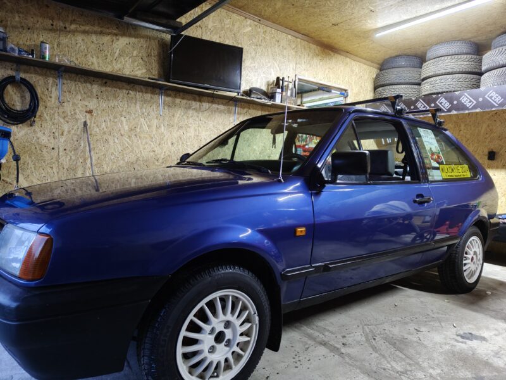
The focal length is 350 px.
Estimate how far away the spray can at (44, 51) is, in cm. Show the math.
Edges: (44, 41), (44, 60)
True size: about 13.8 cm
Size in pixels = 60 - 41 = 19 px
Distance = focal length * true size / size in pixels = 350 * 13.8 / 19 = 254.2 cm
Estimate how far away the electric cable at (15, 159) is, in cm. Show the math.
Edges: (10, 139), (16, 189)
True size: about 35.9 cm
Size in pixels = sqrt((16 - 10)^2 + (189 - 139)^2) = 50 px
Distance = focal length * true size / size in pixels = 350 * 35.9 / 50 = 251.3 cm
